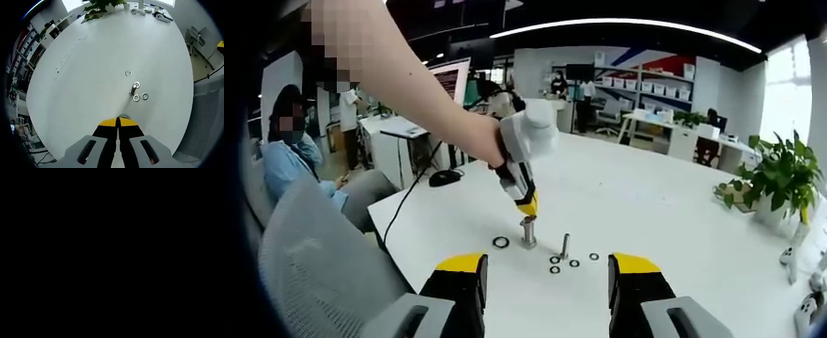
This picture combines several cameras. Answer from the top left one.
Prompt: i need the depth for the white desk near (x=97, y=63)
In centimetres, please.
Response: The depth is 25.3 centimetres.

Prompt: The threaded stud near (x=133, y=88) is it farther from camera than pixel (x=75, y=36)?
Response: no

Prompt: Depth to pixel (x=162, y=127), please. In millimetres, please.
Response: Estimated at 160 millimetres.

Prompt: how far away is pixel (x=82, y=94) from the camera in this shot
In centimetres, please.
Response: Close to 22.2 centimetres.

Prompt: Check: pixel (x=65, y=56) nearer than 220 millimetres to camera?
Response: no

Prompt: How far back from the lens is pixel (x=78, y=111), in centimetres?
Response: Depth: 20.6 centimetres.

